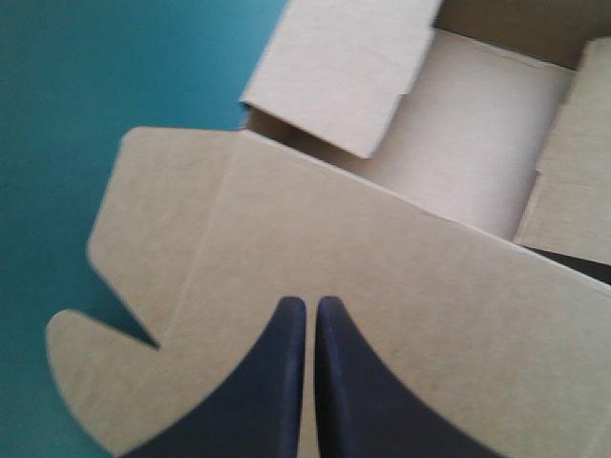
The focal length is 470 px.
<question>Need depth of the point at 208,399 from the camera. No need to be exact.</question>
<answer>That's 7 centimetres.</answer>
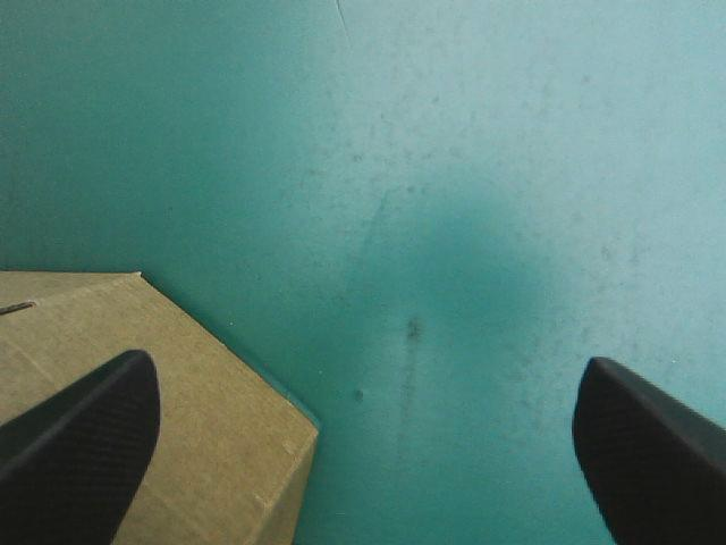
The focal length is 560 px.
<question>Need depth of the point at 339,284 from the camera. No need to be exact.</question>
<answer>That's 24 centimetres.</answer>
